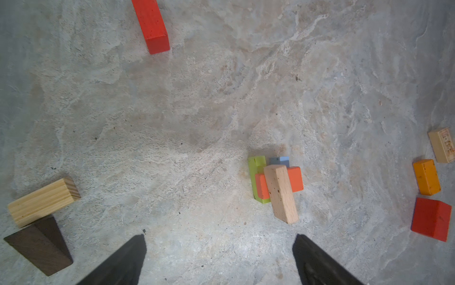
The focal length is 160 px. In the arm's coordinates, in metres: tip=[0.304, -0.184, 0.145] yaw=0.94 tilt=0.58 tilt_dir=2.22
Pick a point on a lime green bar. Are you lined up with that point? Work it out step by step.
Lime green bar: pixel (256, 161)
Going straight down, the gripper lands at: (200, 198)
Error right in the picture ≈ 0.074 m
Error up in the picture ≈ 0.049 m
Picture right, in the arm's axes = (cos(yaw), sin(yaw)) = (cos(0.94), sin(0.94)) = (0.590, 0.808)
Picture up, in the arm's axes = (-sin(yaw), cos(yaw)) = (-0.808, 0.590)
Move = error right × picture right + error up × picture up = 0.074 × (0.590, 0.808) + 0.049 × (-0.808, 0.590) = (0.004, 0.089) m
New position = tip + move = (0.304, -0.184) + (0.004, 0.089) = (0.308, -0.095) m
Length of the move = √(0.004² + 0.089²) = 0.089 m
Lined up (within 0.02 m)? 0.089 ≥ 0.02, so no
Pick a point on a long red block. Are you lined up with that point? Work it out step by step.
Long red block: pixel (154, 31)
Going straight down, the gripper lands at: (200, 198)
Error right in the picture ≈ -0.063 m
Error up in the picture ≈ 0.203 m
Picture right, in the arm's axes = (cos(yaw), sin(yaw)) = (cos(0.94), sin(0.94)) = (0.590, 0.808)
Picture up, in the arm's axes = (-sin(yaw), cos(yaw)) = (-0.808, 0.590)
Move = error right × picture right + error up × picture up = -0.063 × (0.590, 0.808) + 0.203 × (-0.808, 0.590) = (-0.201, 0.069) m
New position = tip + move = (0.304, -0.184) + (-0.201, 0.069) = (0.103, -0.115) m
Length of the move = √((-0.201)² + 0.069²) = 0.213 m
Lined up (within 0.02 m)? 0.213 ≥ 0.02, so no
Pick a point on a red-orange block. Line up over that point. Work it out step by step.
Red-orange block: pixel (294, 172)
Going straight down, the gripper lands at: (200, 198)
Error right in the picture ≈ 0.121 m
Error up in the picture ≈ 0.035 m
Picture right, in the arm's axes = (cos(yaw), sin(yaw)) = (cos(0.94), sin(0.94)) = (0.590, 0.808)
Picture up, in the arm's axes = (-sin(yaw), cos(yaw)) = (-0.808, 0.590)
Move = error right × picture right + error up × picture up = 0.121 × (0.590, 0.808) + 0.035 × (-0.808, 0.590) = (0.043, 0.118) m
New position = tip + move = (0.304, -0.184) + (0.043, 0.118) = (0.347, -0.066) m
Length of the move = √(0.043² + 0.118²) = 0.126 m
Lined up before moving (within 0.02 m)? 0.126 ≥ 0.02, so no
